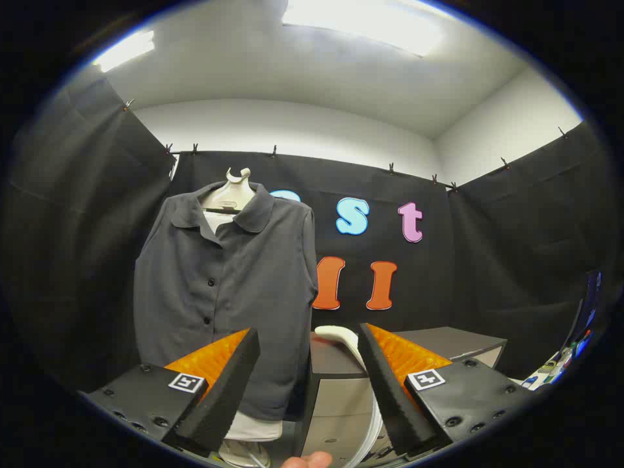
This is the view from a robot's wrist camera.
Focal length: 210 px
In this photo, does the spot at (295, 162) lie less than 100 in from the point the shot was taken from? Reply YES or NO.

YES

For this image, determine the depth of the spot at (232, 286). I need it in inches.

16.2 in

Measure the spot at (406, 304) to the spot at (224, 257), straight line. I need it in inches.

42.3 in

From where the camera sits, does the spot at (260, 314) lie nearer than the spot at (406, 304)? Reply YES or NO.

YES

